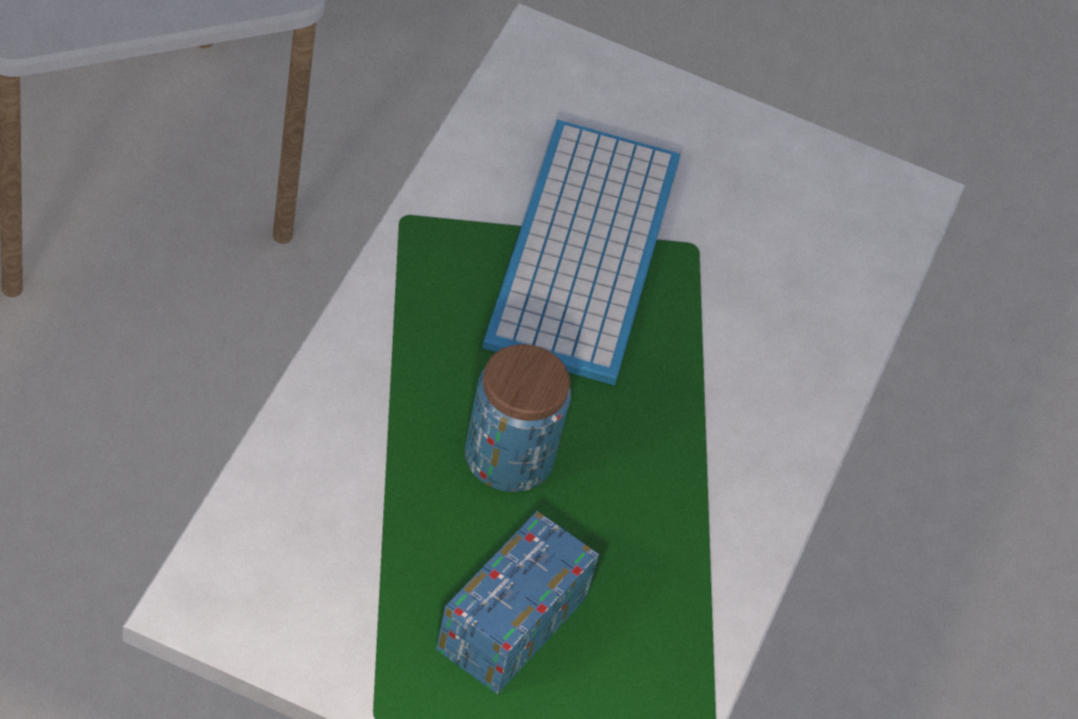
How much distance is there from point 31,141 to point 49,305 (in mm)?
292

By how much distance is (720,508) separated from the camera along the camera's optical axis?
98.45 inches

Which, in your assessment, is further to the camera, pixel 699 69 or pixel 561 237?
pixel 699 69

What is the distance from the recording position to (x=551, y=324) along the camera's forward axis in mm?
2580

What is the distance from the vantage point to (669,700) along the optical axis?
236.7 cm

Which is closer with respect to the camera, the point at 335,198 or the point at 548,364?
the point at 548,364

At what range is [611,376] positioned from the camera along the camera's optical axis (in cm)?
255.8

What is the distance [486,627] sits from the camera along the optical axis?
2.299 meters

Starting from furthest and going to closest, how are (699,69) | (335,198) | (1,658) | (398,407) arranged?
1. (699,69)
2. (335,198)
3. (1,658)
4. (398,407)

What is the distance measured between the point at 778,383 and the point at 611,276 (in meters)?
0.192

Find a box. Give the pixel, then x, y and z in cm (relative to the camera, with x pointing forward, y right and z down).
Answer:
[516,602], at (231.9, -1.9, 20.7)

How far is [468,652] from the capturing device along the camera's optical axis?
233.2 centimetres

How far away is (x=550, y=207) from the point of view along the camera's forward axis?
2.669m

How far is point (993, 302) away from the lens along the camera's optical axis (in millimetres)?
3885

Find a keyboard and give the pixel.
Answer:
(584,249)

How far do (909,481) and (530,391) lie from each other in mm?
1380

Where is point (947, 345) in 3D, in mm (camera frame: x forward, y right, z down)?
(3824, 575, -20)

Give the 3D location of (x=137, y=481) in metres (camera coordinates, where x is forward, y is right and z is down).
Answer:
(3.492, -0.515, 0.157)

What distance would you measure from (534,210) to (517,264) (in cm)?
7.2
